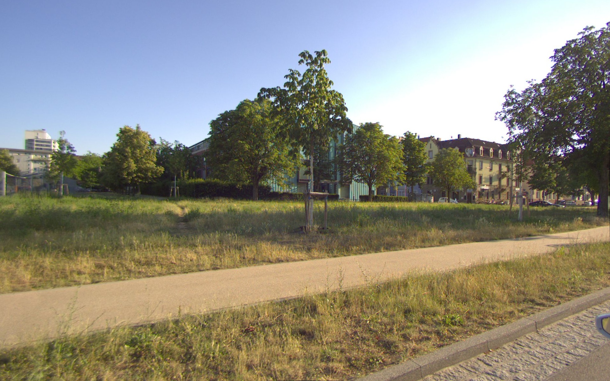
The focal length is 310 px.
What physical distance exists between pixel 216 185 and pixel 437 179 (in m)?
34.3

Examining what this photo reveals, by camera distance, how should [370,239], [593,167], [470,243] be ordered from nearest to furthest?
[370,239], [470,243], [593,167]

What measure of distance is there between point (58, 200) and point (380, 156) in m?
32.0

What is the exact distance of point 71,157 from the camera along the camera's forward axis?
85.3ft

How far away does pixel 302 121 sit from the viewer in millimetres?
7628

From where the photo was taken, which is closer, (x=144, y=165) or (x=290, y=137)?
(x=290, y=137)

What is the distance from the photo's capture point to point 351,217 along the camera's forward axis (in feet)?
35.0

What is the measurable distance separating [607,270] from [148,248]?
9418 millimetres

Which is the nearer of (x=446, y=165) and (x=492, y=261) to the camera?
(x=492, y=261)

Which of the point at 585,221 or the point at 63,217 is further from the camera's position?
the point at 585,221

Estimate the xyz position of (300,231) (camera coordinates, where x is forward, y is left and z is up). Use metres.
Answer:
(8.92, 0.19, -1.07)

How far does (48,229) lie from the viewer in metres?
8.24

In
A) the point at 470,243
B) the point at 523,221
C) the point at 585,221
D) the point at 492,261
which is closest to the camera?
the point at 492,261

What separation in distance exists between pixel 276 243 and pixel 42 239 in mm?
5094

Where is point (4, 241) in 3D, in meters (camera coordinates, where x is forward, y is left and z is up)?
(7.02, 6.80, -1.04)

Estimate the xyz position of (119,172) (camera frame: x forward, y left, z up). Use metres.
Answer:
(38.65, 23.25, 2.36)

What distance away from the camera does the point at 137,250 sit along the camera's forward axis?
6.31 meters

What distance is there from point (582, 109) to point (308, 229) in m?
19.9

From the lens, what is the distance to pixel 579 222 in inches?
607

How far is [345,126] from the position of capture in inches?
338

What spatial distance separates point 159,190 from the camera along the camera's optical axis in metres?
55.7

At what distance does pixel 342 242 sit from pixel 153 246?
437 cm

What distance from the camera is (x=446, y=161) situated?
50030 mm
